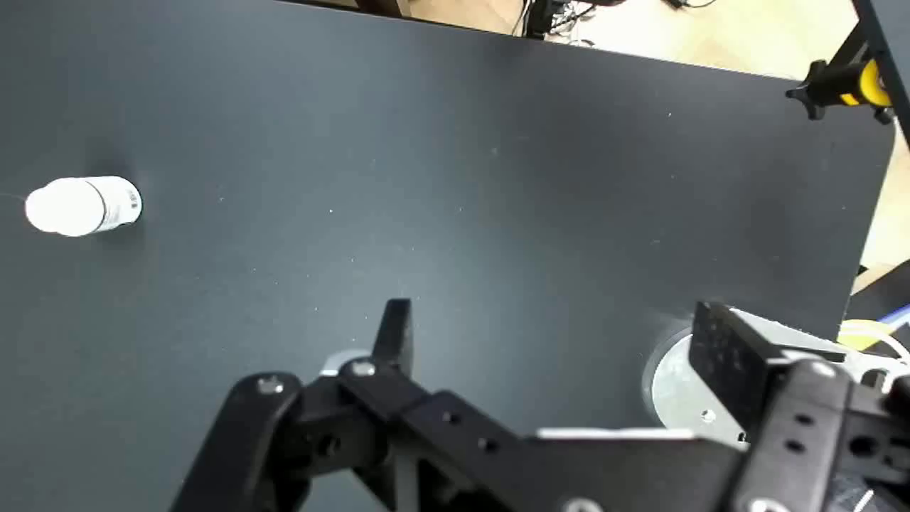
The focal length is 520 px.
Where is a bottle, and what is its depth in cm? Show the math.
Location: (82, 206)
Opposite edges: (82, 177), (84, 235)
Span in pixels = sqrt((84 - 82)^2 + (235 - 177)^2) = 58 px
Physical span: about 5.7 cm
Distance from the camera = focal length * physical span / span in pixels = 520 * 5.7 / 58 = 51.1 cm
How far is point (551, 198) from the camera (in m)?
0.58
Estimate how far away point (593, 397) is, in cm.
62.7
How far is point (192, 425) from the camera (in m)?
0.63
